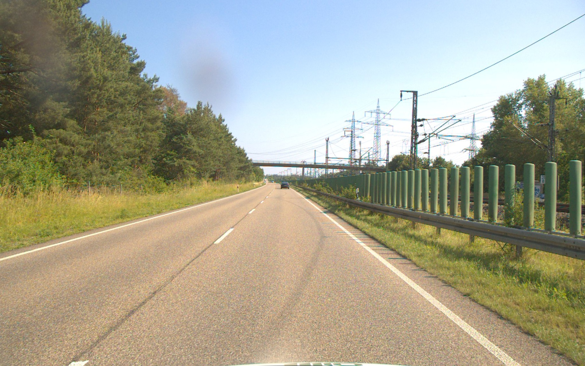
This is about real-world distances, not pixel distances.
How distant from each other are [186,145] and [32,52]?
37517 millimetres

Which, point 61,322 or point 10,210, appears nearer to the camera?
point 61,322

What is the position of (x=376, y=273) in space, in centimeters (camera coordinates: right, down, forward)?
(135, 152, 839)

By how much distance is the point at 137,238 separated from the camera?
1335 centimetres

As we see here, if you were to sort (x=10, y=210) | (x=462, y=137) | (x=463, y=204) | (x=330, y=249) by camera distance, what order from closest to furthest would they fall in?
1. (x=330, y=249)
2. (x=463, y=204)
3. (x=10, y=210)
4. (x=462, y=137)

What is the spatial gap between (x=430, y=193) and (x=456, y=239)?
6.79 ft

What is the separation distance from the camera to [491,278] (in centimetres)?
776

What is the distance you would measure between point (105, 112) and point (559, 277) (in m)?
28.9

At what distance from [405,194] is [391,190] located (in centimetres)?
181

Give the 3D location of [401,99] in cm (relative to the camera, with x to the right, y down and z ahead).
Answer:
(1031, -754, 4864)

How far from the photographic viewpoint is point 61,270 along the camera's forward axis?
8.47m

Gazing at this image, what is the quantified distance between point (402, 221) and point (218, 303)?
12.3 m

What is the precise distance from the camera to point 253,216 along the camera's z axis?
22011 mm

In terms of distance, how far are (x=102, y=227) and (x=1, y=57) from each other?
10611 mm

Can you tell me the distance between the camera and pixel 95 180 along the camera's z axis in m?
28.9

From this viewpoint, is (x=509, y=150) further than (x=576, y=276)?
Yes

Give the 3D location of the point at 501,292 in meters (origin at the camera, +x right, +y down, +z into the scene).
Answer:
(2.86, 1.50, 6.91)

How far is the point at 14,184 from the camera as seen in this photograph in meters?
17.5

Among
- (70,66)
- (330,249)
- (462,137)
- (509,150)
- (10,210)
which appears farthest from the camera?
(509,150)

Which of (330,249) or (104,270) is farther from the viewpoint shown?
(330,249)

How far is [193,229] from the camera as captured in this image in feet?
52.4

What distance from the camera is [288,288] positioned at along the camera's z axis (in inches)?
286

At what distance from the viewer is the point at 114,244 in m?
12.0
